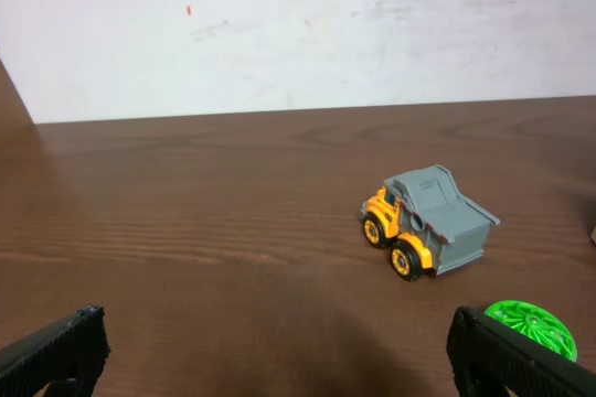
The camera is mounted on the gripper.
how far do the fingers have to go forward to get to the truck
16 centimeters.
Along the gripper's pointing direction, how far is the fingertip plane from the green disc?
10 centimeters.
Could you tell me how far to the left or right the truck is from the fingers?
11 centimeters to the right.
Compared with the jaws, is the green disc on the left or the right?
Right.
